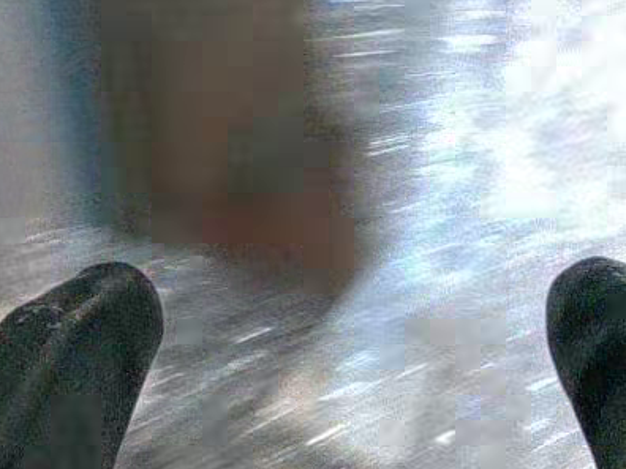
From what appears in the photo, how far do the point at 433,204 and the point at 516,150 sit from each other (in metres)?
0.02

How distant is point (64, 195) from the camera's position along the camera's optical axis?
138 millimetres

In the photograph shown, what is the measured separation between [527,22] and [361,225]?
0.145 feet

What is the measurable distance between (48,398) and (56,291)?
22 mm

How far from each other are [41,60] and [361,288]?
2.98 inches

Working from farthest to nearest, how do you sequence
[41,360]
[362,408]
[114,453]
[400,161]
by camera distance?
[362,408] → [400,161] → [114,453] → [41,360]

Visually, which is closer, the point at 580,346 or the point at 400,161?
the point at 580,346

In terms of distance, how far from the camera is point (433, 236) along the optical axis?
4.61 inches

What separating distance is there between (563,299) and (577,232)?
36 millimetres

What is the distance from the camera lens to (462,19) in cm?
10.1

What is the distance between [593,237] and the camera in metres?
0.13

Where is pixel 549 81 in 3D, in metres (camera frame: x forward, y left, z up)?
(0.117, -0.042, 0.027)

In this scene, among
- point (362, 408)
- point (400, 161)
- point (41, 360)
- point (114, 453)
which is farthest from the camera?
point (362, 408)

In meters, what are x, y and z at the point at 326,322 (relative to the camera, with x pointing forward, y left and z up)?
(0.132, -0.003, -0.018)

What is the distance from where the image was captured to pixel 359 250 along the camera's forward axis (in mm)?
123

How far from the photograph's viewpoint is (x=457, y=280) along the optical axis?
0.12 m

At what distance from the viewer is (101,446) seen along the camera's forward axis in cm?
7.9

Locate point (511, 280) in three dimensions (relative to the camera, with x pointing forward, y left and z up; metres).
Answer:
(0.127, -0.039, -0.009)

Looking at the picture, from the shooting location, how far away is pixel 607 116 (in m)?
0.13

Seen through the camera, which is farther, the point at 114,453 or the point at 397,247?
the point at 397,247

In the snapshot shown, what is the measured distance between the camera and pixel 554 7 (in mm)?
111

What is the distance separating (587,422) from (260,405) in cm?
8.0
